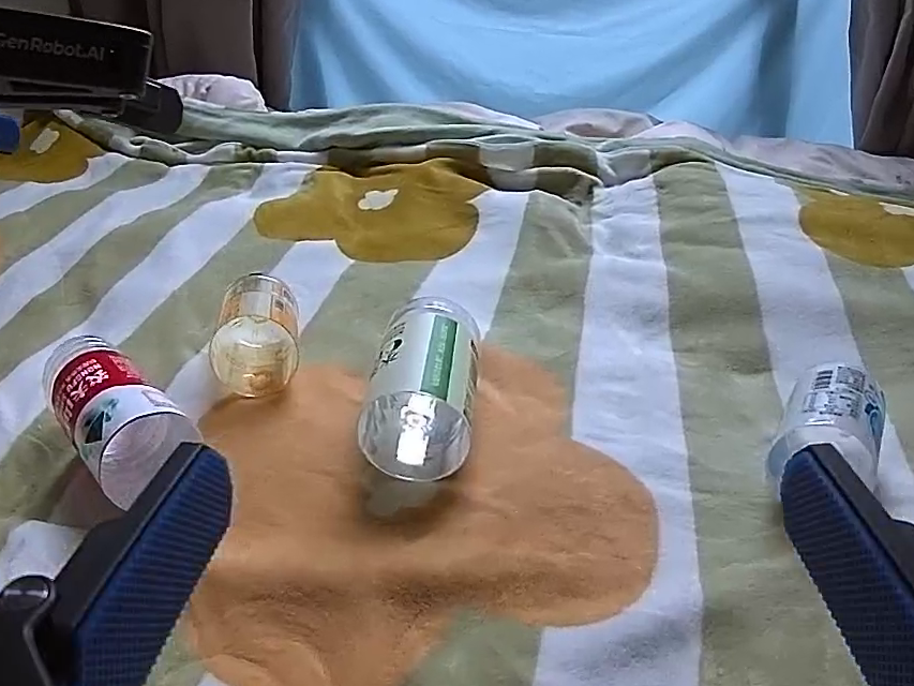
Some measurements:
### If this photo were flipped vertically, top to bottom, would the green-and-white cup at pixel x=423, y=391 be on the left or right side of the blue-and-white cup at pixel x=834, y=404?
Left.

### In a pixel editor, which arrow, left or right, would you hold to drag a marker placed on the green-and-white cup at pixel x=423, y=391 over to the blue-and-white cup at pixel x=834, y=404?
Right.

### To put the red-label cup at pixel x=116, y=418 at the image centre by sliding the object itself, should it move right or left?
Right.

